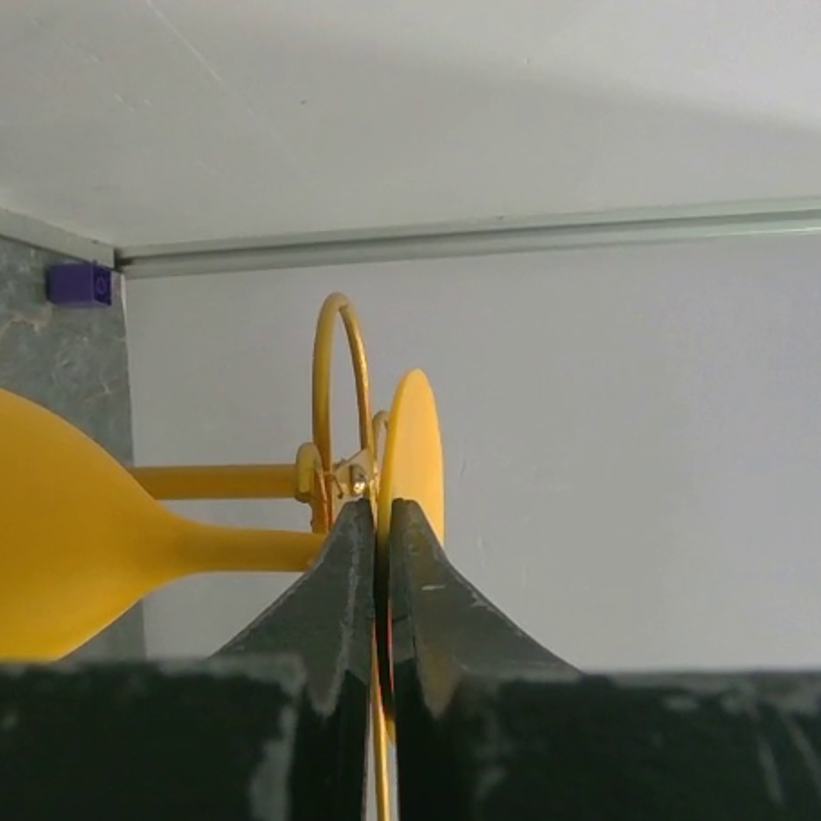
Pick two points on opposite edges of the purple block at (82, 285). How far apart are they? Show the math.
True size ≈ 5.2 cm
Edge pixels: (47, 285), (112, 285)
Size in the image = 112 − 47 = 65 px
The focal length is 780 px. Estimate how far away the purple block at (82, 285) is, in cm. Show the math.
Depth = focal length × true size / size in the image = 780 × 5.2 / 65 = 62.4 cm
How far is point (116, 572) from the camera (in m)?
0.161
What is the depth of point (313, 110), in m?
0.456
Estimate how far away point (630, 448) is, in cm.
76.4
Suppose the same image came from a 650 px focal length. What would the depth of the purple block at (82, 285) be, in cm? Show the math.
Depth = focal length × true size / size in the image = 650 × 5.2 / 65 = 52.0 cm
